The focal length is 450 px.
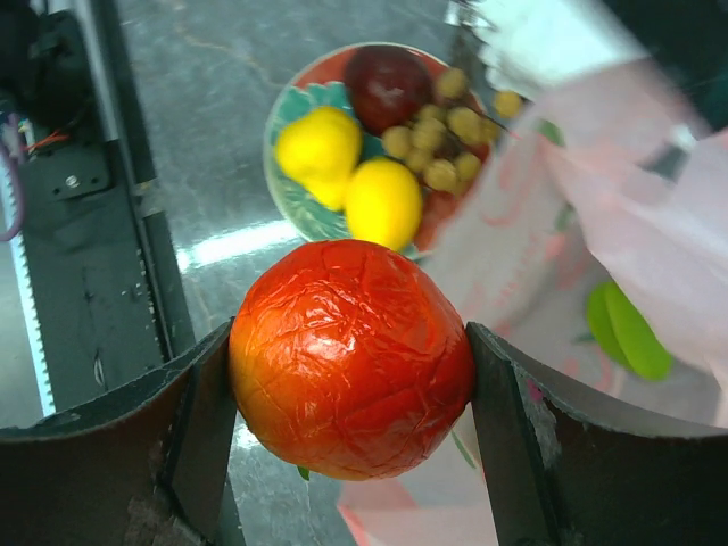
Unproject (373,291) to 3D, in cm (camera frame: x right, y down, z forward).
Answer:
(0.3, 0.5, 11.8)

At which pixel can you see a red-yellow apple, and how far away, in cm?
(350,358), 10.9 cm

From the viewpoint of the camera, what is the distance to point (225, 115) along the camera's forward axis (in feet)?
1.50

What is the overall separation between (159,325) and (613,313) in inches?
16.99

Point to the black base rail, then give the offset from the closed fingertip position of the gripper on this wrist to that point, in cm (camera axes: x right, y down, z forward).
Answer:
[80,228], offset (-28.5, -6.8, 30.0)

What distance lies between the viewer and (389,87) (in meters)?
0.37

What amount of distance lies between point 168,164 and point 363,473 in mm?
427

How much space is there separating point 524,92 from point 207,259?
13.78 inches

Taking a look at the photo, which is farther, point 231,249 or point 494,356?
point 231,249

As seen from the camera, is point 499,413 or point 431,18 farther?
point 431,18

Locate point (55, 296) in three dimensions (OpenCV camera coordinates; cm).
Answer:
(-30.9, 2.2, 44.3)

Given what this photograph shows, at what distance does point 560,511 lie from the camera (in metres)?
0.08

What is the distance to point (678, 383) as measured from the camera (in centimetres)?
42.2

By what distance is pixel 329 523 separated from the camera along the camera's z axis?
1.379 feet

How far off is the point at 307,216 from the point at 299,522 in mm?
292

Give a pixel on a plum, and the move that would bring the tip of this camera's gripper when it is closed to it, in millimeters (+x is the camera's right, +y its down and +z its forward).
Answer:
(387, 82), offset (23, -182, 225)

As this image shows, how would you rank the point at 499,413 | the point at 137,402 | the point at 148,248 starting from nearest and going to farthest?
the point at 137,402
the point at 499,413
the point at 148,248

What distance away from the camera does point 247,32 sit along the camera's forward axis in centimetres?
46.7

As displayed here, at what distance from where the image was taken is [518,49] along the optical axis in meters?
0.41

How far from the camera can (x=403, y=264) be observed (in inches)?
5.14
